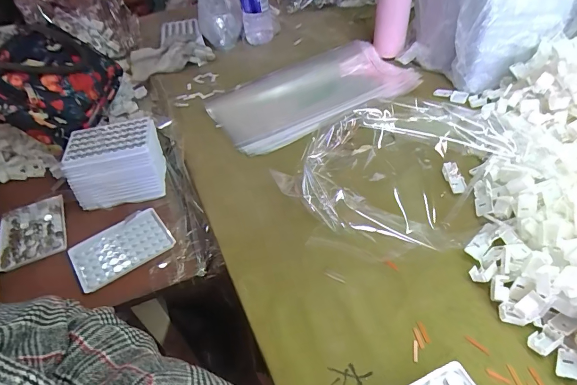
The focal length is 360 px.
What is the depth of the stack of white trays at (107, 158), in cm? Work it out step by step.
Edge pixels: (63, 174), (164, 155)
Actual size: about 16.1 cm
Size in the image = sqrt((164 - 63)^2 + (174 - 155)^2) = 103 px
Distance = focal length * actual size / size in the image = 360 * 16.1 / 103 = 56.3 cm
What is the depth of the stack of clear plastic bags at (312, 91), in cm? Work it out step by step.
Edge pixels: (232, 143), (411, 68)
Actual size: about 34.5 cm
Size in the image = sqrt((411 - 232)^2 + (143 - 68)^2) = 194 px
Distance = focal length * actual size / size in the image = 360 * 34.5 / 194 = 64.0 cm
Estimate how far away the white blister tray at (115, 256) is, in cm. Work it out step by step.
Edge pixels: (76, 275), (165, 225)
Actual size: about 14.5 cm
Size in the image = sqrt((165 - 76)^2 + (275 - 225)^2) = 102 px
Distance = focal length * actual size / size in the image = 360 * 14.5 / 102 = 51.2 cm
